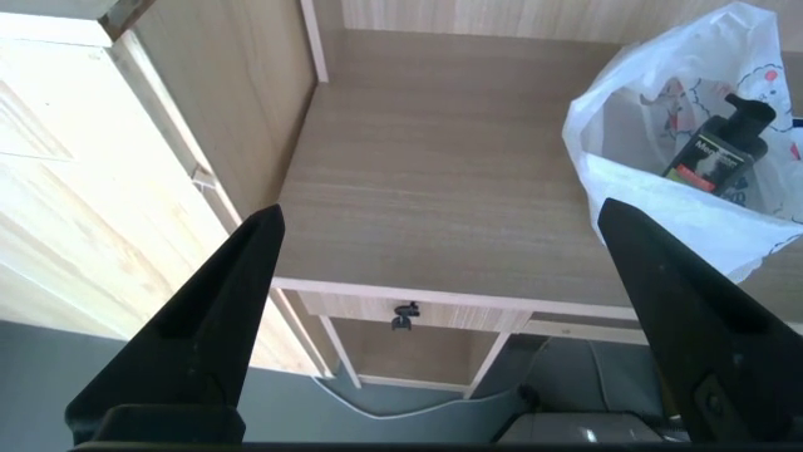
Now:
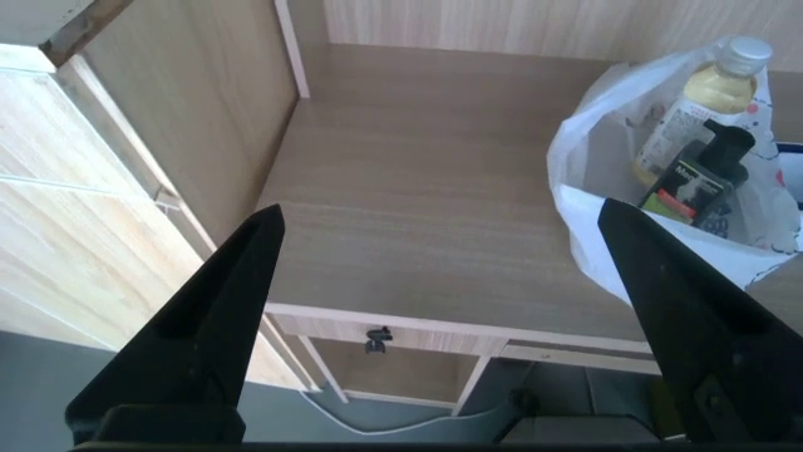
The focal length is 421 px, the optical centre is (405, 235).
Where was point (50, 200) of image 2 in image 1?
[86, 180]
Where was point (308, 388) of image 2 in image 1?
[321, 374]
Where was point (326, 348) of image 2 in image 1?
[343, 331]
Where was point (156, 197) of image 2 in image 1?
[193, 175]
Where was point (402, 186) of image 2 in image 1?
[424, 166]
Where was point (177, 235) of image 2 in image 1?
[210, 214]
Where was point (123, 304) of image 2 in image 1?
[145, 289]
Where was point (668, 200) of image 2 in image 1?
[687, 174]
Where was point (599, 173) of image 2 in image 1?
[616, 150]
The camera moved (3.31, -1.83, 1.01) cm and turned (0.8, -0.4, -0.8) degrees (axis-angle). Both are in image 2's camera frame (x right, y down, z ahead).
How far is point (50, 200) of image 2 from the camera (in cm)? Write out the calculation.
Same point in image 1: (86, 180)
Lens distortion: small
Without the rotation = (86, 180) rotated by (-0.8, 0.4, 0.8) degrees = (92, 182)
Parallax in x = 92 − 50 = 42 px
Pixels from centre = 92 − 405 = -313 px
Depth = (focal length × move right − pixels from centre × move ahead) / parallax = (421 × 3.31 − (-313) × 1.01) / 42 = (1393.51 − (-316.13)) / 42 = 1709.64 / 42 = 40.7 cm
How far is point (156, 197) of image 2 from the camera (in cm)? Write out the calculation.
Same point in image 1: (193, 175)
Lens distortion: small
Without the rotation = (193, 175) rotated by (-0.8, 0.4, 0.8) degrees = (198, 178)
Parallax in x = 198 − 156 = 42 px
Pixels from centre = 198 − 405 = -207 px
Depth = (focal length × move right − pixels from centre × move ahead) / parallax = (421 × 3.31 − (-207) × 1.01) / 42 = (1393.51 − (-209.07)) / 42 = 1602.58 / 42 = 38.2 cm
